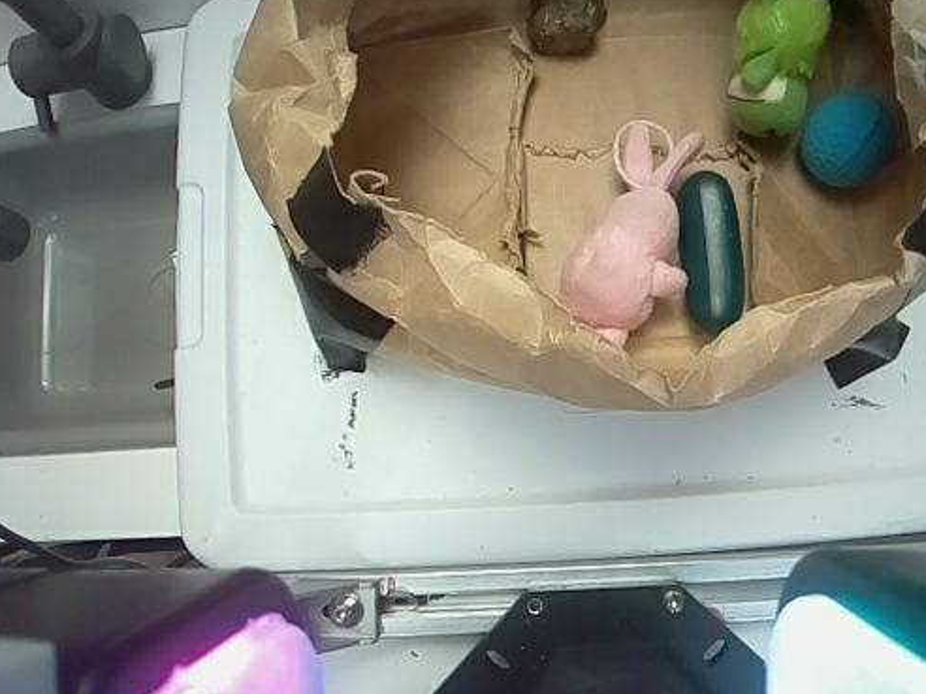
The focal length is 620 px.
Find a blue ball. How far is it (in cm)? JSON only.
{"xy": [846, 145], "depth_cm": 26.1}
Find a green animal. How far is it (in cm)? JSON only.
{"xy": [783, 23], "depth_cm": 23.9}
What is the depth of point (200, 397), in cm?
29.1
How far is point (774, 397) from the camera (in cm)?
27.7
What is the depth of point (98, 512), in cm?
30.5
